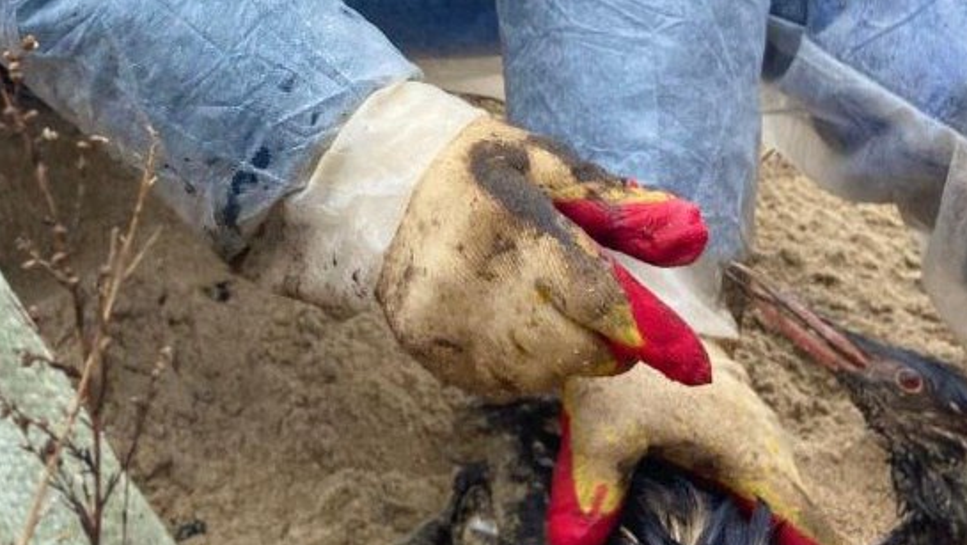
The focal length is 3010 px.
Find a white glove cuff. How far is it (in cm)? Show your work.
Location: (357, 197)
Opposite edges: (288, 293), (437, 89)
Apparent size = sqrt((437 - 288)**2 + (293 - 89)**2) = 253 px
True size ~ 10.6 cm
Distance = focal length * true size / apparent size = 3010 * 10.6 / 253 = 126.1 cm
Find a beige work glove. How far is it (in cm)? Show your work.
Location: (483, 247)
Opposite edges: (302, 190), (699, 343)
Apparent size = sqrt((699 - 302)**2 + (343 - 190)**2) = 425 px
True size ~ 17.3 cm
Distance = focal length * true size / apparent size = 3010 * 17.3 / 425 = 122.5 cm
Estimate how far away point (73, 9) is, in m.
1.272
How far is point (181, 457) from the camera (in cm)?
148.5
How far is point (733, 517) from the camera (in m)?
1.307
